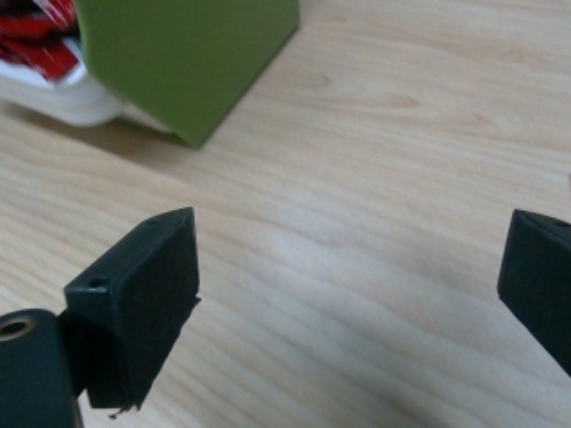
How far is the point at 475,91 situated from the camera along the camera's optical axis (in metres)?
0.199

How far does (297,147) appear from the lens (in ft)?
0.625

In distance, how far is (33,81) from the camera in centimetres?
14.0

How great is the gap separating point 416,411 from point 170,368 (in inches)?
3.30

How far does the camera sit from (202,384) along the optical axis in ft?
0.435

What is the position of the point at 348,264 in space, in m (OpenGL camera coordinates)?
(0.025, -0.020, -0.151)

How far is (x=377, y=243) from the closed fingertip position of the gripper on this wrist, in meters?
0.048

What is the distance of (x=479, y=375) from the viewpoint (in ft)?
0.401

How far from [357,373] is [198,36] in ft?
0.490

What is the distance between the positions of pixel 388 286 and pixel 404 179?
0.175 ft

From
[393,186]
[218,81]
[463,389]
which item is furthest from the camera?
[218,81]

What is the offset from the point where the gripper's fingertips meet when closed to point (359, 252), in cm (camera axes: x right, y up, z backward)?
(1.4, -0.7, -4.2)

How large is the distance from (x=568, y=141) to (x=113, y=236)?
212 millimetres

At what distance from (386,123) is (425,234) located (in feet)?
0.219

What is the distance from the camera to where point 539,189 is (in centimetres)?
15.9

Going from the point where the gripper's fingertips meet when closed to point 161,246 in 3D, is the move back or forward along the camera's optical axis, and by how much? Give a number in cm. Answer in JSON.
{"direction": "back", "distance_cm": 3.3}

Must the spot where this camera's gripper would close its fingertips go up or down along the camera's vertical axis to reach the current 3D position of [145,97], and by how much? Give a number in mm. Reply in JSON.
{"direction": "up", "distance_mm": 54}

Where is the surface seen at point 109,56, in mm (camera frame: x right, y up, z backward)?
(-59, 53, -133)

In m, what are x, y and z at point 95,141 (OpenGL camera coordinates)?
(-0.100, 0.038, -0.210)

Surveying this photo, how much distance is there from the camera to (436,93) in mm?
201

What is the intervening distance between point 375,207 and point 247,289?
2.51 inches

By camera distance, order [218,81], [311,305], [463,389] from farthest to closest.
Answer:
[218,81] > [311,305] > [463,389]

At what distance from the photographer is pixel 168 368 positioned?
0.137 m

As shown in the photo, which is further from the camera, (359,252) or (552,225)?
(359,252)

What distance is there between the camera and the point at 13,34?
0.151 metres

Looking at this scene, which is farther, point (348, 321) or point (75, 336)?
point (348, 321)

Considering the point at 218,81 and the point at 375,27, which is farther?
the point at 375,27
